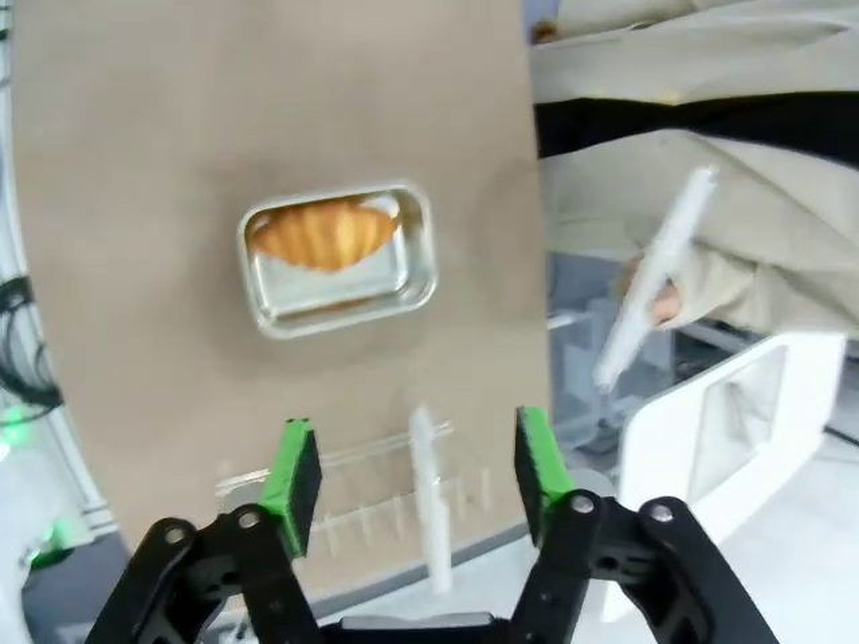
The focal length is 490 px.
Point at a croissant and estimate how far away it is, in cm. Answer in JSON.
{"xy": [326, 235], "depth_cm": 45.8}
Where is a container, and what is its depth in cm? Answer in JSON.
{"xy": [297, 301], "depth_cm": 49.4}
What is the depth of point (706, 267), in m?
0.507
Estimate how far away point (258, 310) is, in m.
0.470
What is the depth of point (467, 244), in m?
0.552
